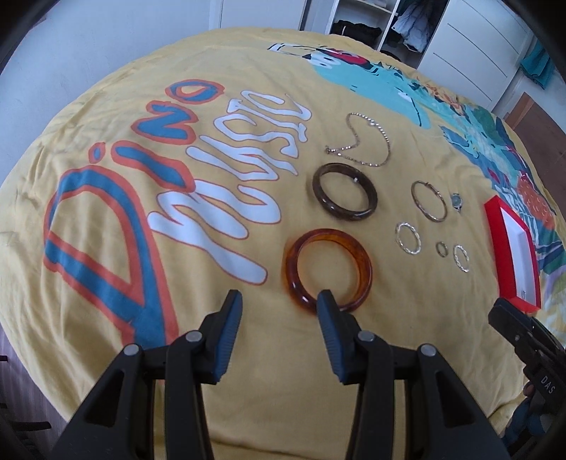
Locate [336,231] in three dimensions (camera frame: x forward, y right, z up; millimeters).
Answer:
(187, 49, 7)

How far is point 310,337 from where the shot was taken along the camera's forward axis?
14.6 cm

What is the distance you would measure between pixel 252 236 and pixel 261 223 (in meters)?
0.01

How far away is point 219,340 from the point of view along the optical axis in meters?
0.07

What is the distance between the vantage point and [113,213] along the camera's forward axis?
155 millimetres

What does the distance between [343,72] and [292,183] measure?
0.45 m

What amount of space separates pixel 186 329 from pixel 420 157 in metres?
0.39

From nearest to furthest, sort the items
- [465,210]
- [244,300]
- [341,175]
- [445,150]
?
[244,300]
[341,175]
[465,210]
[445,150]

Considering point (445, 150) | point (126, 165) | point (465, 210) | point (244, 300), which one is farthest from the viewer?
point (445, 150)

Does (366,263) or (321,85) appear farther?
(321,85)

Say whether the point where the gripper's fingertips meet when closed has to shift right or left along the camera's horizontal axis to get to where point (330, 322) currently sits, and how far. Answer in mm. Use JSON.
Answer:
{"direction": "right", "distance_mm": 22}

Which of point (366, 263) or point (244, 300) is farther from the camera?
point (366, 263)

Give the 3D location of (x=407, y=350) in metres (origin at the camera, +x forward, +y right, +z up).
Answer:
(0.070, 0.052, -0.046)

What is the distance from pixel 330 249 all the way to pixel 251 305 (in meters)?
0.08

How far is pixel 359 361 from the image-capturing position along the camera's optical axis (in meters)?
0.07

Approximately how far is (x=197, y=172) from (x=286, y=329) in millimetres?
156

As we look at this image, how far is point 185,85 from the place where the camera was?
0.28 metres

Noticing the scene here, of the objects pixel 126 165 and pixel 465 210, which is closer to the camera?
pixel 126 165

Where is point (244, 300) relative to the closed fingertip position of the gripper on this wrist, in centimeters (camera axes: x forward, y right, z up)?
(1.8, -2.5, -0.9)

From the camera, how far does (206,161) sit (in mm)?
195

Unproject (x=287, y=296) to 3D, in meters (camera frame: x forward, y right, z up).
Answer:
(0.157, 0.005, -0.042)

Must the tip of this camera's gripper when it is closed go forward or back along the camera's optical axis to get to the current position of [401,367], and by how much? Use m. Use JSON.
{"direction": "back", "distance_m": 0.068}

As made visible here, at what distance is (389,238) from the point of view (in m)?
0.20

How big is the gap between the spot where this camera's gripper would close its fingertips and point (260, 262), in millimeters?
39

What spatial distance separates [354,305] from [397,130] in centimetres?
32.8

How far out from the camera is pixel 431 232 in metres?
0.22

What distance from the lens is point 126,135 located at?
20.0 centimetres
